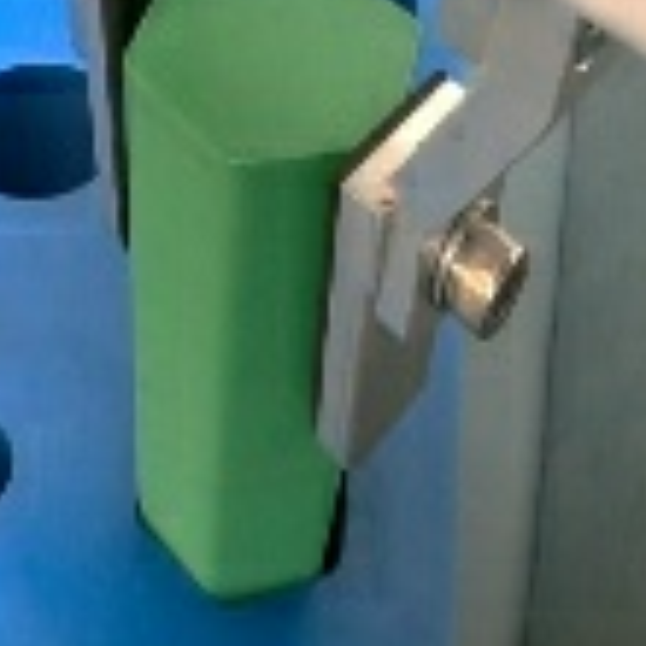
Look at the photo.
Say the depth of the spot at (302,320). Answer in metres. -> Estimated at 0.134 m.
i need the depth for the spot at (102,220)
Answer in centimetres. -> Somewhere near 21.8 cm.
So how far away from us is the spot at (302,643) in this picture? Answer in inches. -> About 6.5 in.
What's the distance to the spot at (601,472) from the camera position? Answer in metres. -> 0.243 m or so.
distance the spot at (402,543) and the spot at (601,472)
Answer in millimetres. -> Straight line: 83 mm.
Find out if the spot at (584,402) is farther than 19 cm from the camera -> Yes
